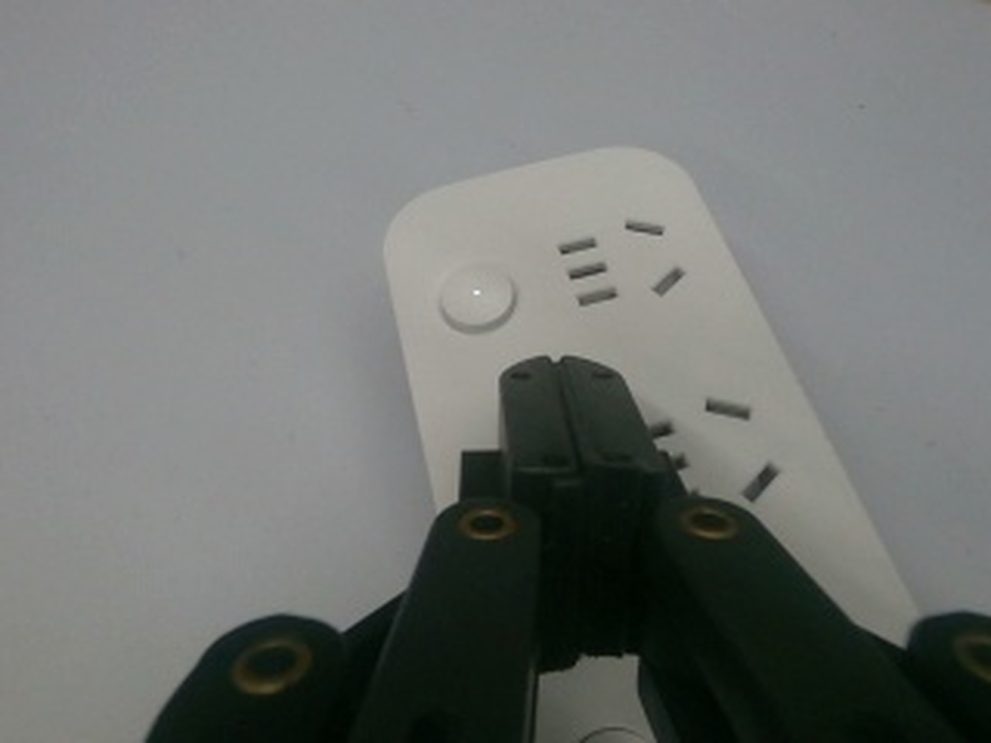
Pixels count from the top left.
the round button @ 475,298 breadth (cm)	1.4
